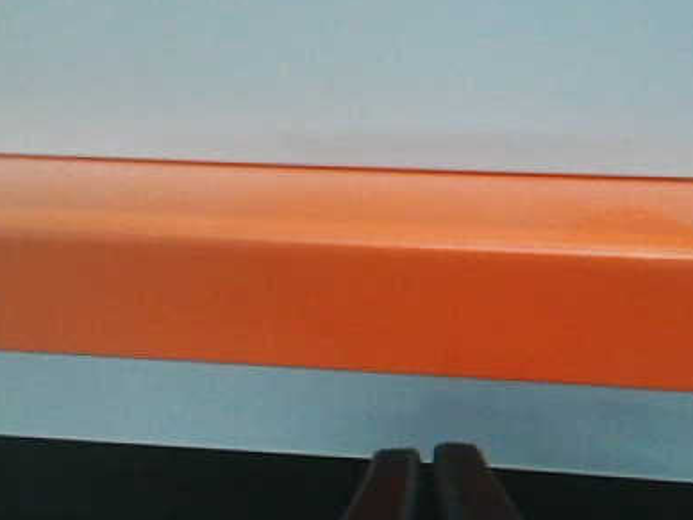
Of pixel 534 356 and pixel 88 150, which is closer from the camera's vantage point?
pixel 534 356

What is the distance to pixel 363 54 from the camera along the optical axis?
129 mm

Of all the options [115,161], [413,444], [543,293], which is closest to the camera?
[543,293]

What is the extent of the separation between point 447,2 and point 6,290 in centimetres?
7.7

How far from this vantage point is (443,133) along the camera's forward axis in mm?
134

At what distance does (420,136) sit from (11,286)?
0.065 m

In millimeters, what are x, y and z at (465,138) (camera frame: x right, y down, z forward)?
(18, -19, 134)

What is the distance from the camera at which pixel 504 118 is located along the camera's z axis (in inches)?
5.18

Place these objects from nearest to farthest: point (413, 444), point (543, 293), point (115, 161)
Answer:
point (543, 293) → point (115, 161) → point (413, 444)

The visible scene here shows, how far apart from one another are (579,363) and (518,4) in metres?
0.051

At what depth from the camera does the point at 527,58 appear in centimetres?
12.6

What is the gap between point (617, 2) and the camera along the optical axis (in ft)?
0.392

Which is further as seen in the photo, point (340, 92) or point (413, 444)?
point (413, 444)

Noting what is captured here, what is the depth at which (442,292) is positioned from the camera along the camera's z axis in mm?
124

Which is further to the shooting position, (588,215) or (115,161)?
(115,161)

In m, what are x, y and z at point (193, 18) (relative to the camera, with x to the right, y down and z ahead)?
(-0.022, -0.035, 0.131)

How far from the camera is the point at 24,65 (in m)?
0.141

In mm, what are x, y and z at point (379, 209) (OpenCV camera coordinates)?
(5, -7, 128)

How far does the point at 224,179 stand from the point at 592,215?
5.6 centimetres

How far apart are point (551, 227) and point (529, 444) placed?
61 millimetres

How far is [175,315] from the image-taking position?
134 millimetres

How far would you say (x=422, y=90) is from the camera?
0.131 meters

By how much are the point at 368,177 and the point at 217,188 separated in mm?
23
